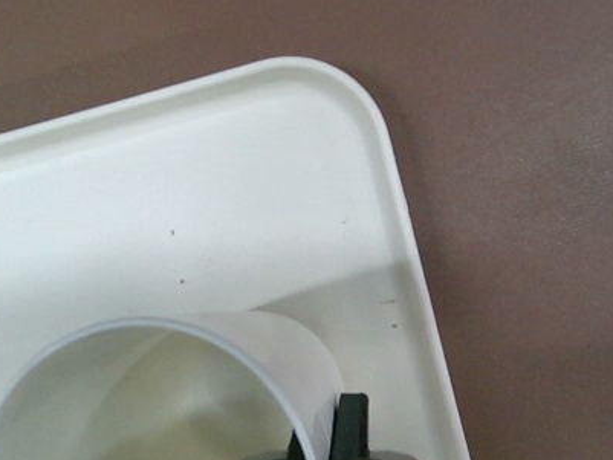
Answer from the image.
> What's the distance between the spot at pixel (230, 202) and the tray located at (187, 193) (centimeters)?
1.5 cm
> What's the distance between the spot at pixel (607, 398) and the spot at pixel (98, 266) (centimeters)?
17.6 cm
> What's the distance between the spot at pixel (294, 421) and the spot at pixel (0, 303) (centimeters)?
14.2 cm
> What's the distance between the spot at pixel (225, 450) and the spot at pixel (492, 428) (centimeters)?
9.0 cm
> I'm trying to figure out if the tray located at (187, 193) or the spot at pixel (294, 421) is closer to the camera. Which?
The spot at pixel (294, 421)
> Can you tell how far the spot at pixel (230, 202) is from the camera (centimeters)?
20.3 cm
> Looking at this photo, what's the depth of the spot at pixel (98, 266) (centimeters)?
21.3 cm
